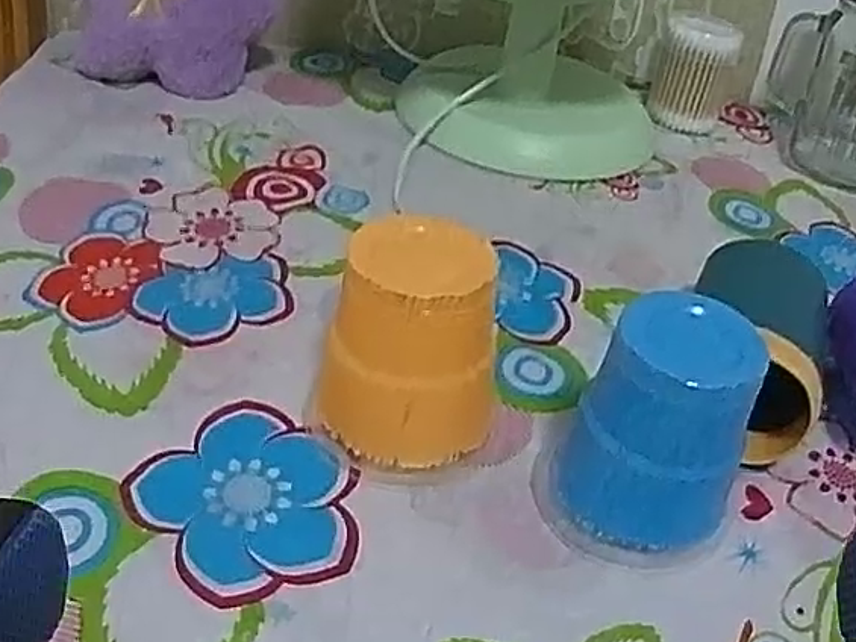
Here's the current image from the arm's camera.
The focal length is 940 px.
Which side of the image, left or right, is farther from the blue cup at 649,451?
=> left
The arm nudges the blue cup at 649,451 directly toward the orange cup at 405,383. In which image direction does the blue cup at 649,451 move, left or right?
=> left
